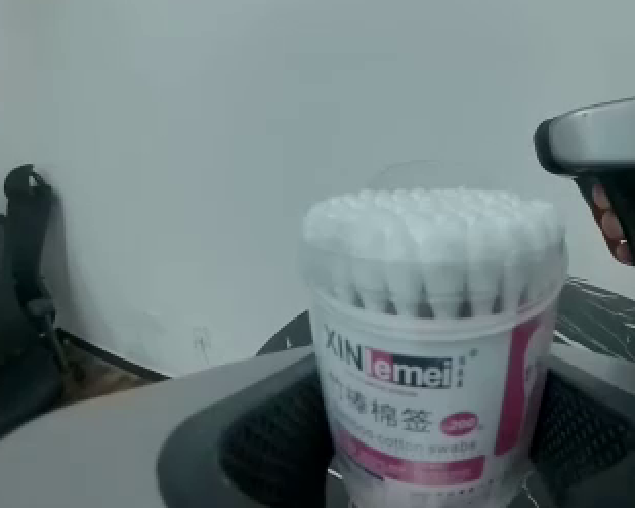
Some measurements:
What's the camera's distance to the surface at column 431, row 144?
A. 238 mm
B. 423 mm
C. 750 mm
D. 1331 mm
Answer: C
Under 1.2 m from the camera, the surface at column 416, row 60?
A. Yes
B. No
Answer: A
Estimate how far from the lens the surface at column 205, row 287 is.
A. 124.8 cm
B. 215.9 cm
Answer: A
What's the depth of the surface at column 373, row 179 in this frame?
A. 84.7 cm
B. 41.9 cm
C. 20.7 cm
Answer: A
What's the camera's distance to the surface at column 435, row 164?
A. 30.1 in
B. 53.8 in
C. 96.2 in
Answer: A
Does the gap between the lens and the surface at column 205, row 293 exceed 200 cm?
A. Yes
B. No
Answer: B
